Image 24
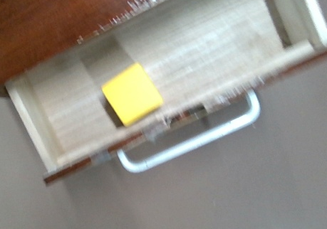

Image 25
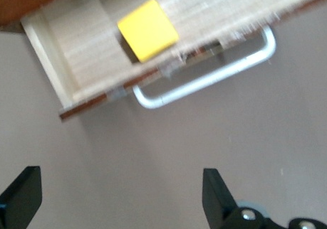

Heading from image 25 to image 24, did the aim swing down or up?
up
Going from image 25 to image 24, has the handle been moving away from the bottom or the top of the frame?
the top
